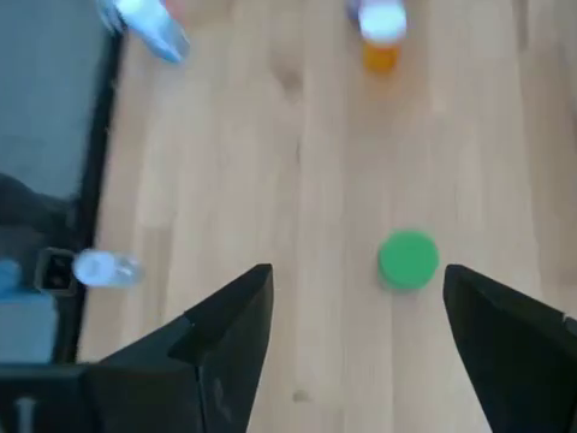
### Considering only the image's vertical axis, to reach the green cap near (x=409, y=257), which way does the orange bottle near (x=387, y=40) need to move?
down

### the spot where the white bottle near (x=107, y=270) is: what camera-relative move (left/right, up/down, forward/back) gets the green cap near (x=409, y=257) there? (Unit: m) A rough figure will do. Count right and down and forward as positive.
-0.27, 0.02, 0.07

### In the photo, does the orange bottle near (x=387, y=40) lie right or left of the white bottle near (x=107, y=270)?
right

